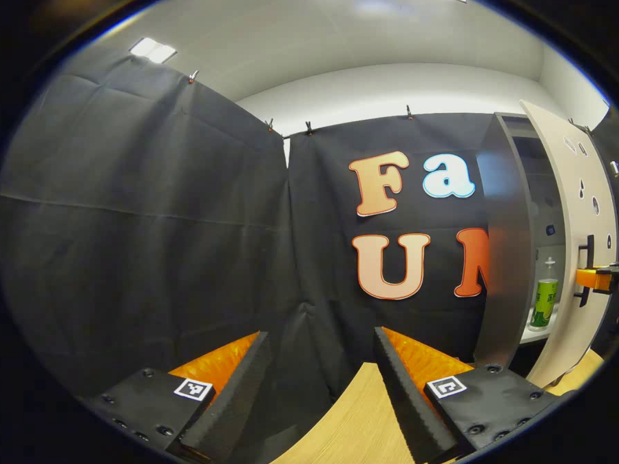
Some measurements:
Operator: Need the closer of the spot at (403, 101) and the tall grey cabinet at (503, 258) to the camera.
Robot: the tall grey cabinet at (503, 258)
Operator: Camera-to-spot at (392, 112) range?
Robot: about 96 centimetres
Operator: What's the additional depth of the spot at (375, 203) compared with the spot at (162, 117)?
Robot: about 48 centimetres
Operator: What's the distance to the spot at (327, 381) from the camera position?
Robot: about 94 centimetres
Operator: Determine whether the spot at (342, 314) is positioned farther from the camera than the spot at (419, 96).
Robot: no
